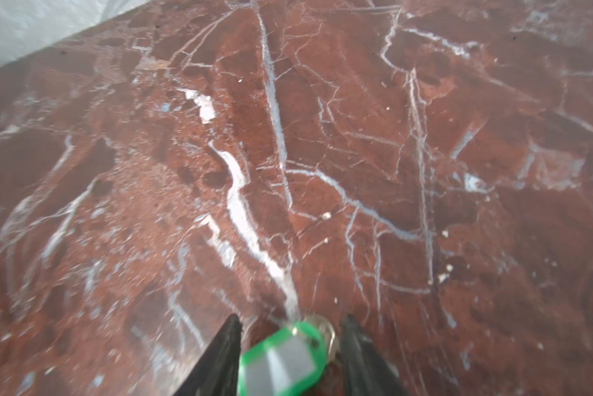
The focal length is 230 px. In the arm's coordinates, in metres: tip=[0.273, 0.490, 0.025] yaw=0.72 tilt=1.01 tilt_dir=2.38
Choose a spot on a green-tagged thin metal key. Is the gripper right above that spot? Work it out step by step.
Green-tagged thin metal key: at (280, 365)
Spot straight below the gripper: (288, 325)
Gap right in the picture ≈ -0.004 m
Gap up in the picture ≈ -0.014 m
Picture right, in the arm's axes = (cos(yaw), sin(yaw)) = (cos(0.72), sin(0.72)) = (0.752, 0.659)
Picture up, in the arm's axes = (-sin(yaw), cos(yaw)) = (-0.659, 0.752)
Move = gap right × picture right + gap up × picture up = -0.004 × (0.752, 0.659) + (-0.014) × (-0.659, 0.752) = (0.006, -0.013) m
Goal = tip + move = (0.273, 0.490) + (0.006, -0.013) = (0.279, 0.477) m
Length of the move = √(0.006² + (-0.013)²) = 0.014 m
Lined up (within 0.02 m)? 0.014 < 0.02, so yes
